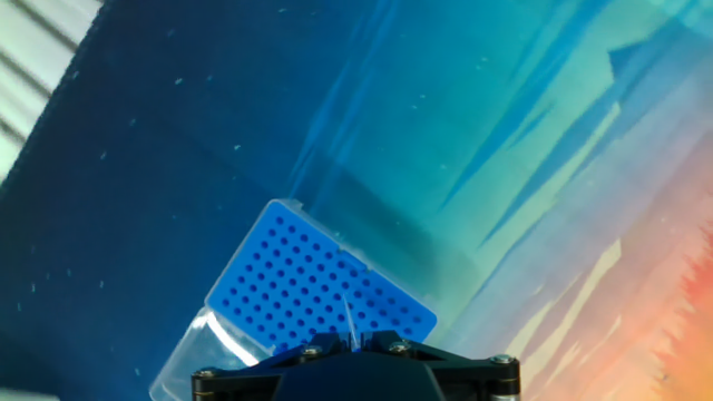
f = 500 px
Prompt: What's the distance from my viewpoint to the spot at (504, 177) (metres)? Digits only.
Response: 0.309

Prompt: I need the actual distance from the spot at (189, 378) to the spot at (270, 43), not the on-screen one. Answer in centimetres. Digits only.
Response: 23.5

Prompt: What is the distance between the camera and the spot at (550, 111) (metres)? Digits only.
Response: 0.302

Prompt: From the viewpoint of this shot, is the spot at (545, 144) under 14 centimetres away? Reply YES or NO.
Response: NO

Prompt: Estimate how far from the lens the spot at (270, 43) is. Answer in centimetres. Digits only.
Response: 32.6

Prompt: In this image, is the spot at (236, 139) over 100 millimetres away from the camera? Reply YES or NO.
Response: YES

